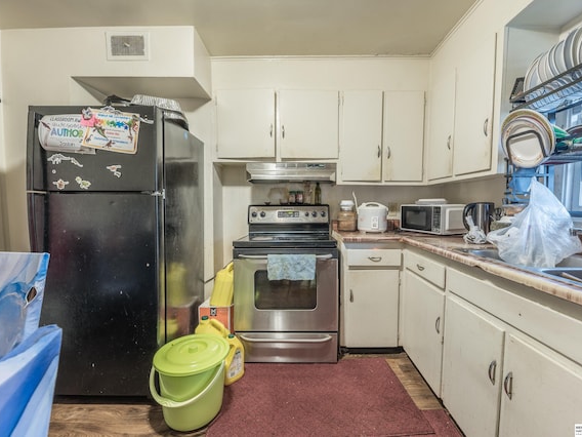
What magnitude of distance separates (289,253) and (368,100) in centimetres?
144

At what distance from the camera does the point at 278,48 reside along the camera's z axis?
2.09 m

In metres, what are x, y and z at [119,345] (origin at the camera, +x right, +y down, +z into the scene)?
(-0.96, 0.71, 1.50)

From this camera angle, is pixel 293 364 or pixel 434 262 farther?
pixel 293 364

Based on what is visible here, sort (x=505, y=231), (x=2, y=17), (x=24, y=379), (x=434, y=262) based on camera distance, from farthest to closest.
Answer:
(x=2, y=17), (x=434, y=262), (x=505, y=231), (x=24, y=379)

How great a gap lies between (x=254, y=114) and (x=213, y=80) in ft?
1.54

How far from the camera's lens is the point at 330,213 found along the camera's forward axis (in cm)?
248

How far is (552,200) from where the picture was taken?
1096mm

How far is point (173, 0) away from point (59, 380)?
233 centimetres

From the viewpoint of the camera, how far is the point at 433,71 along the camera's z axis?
212 centimetres

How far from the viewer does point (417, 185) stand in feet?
7.47

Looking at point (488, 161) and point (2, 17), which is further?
point (2, 17)

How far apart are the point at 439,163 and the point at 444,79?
621 millimetres

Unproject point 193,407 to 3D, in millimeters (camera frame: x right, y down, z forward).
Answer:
(-475, 921, 1290)

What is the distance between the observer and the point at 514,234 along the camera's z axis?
1121mm

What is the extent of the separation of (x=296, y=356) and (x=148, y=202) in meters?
1.40

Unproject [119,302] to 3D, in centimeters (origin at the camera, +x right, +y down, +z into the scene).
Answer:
(-96, 47, 149)

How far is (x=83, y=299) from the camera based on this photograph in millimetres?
1492

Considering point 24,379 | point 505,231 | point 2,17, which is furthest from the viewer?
point 2,17

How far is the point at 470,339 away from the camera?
1.15 meters

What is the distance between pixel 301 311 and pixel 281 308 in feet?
0.48

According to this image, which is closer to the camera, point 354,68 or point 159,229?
point 159,229

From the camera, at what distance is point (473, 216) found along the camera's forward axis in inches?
66.0
